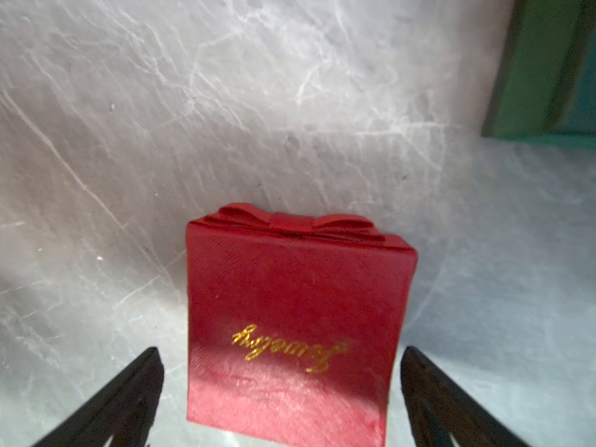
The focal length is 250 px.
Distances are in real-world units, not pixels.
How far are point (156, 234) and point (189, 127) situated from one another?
5.0 centimetres

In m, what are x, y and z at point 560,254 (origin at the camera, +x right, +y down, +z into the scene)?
(0.100, 0.011, 0.104)

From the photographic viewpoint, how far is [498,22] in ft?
0.298

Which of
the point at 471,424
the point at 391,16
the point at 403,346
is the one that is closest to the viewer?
the point at 471,424

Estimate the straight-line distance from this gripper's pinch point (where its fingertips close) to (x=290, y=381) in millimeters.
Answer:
11

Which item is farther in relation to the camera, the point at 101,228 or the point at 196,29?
the point at 101,228

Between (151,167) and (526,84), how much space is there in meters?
0.137

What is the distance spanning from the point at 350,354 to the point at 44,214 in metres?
0.161

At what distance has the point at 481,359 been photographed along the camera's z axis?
4.51 inches

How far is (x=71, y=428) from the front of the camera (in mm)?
58

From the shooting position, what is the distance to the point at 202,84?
10.2cm

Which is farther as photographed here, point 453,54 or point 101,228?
point 101,228

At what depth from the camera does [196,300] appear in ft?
0.317

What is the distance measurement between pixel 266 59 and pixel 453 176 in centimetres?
8.5

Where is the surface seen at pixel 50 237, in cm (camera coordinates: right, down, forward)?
(-13.0, 0.7, 12.3)

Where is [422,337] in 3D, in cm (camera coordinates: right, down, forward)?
(5.4, 4.7, 11.5)

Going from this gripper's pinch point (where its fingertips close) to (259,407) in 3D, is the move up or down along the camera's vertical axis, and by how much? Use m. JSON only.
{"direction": "down", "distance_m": 0.022}

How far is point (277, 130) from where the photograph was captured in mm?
103

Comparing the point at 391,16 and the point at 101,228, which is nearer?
the point at 391,16

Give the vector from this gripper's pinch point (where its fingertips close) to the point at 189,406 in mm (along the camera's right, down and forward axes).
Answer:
(-41, 25, 10)

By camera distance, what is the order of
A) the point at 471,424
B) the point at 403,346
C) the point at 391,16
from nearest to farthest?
the point at 471,424, the point at 391,16, the point at 403,346

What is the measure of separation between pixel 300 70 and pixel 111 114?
8.8cm

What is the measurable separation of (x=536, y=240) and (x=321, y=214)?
3.25 inches

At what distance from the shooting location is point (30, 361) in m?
0.140

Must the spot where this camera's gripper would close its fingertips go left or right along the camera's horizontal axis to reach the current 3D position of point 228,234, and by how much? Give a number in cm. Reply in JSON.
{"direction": "left", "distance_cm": 1.9}

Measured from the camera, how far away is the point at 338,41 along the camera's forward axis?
0.314 feet

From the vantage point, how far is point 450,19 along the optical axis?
0.092 m
